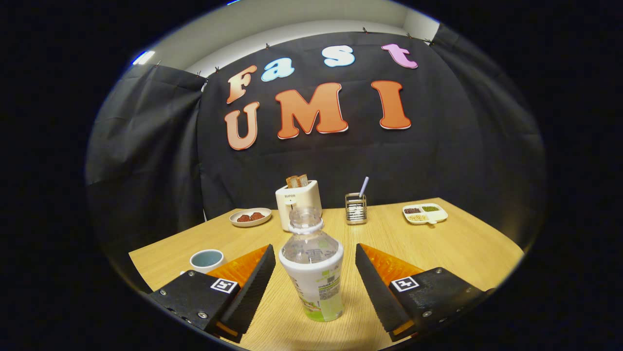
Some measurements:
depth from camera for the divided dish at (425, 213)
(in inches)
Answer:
16.8
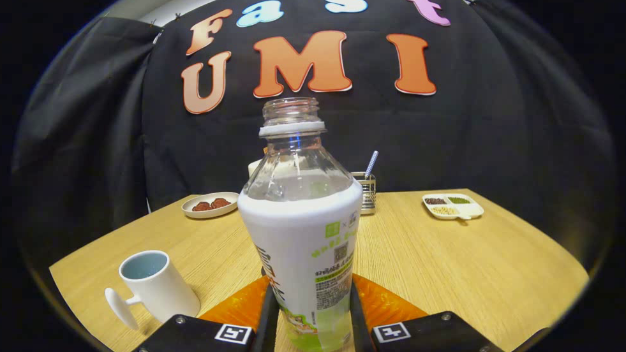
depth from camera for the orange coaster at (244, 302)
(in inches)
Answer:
3.7
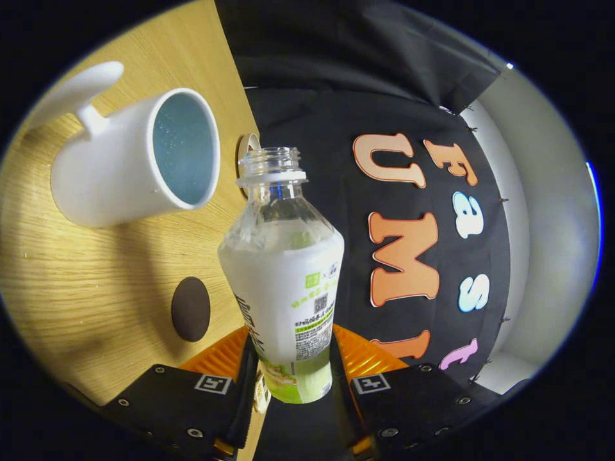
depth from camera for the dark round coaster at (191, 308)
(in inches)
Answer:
8.1
